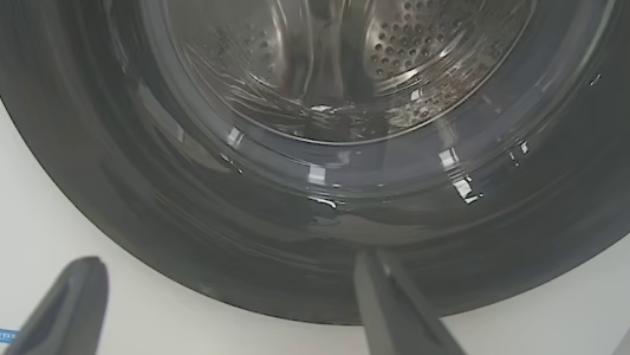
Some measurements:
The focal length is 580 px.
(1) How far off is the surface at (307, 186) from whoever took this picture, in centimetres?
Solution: About 46.7 cm.
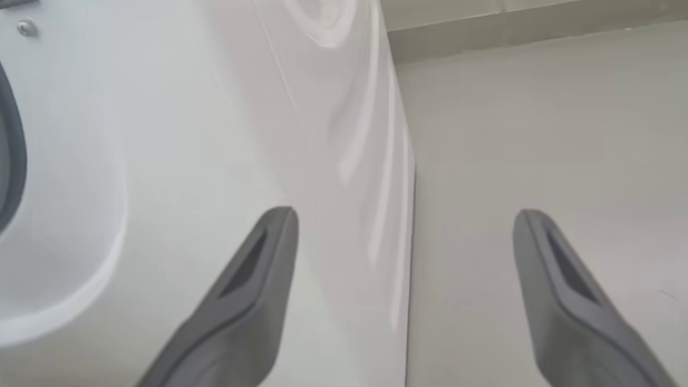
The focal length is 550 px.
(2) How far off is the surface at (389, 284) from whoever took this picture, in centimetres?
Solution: About 54.1 cm.
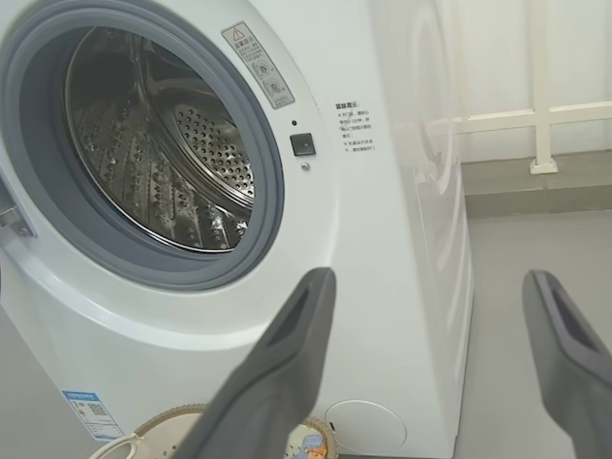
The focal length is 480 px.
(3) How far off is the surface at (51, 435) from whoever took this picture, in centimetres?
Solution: About 95.9 cm.
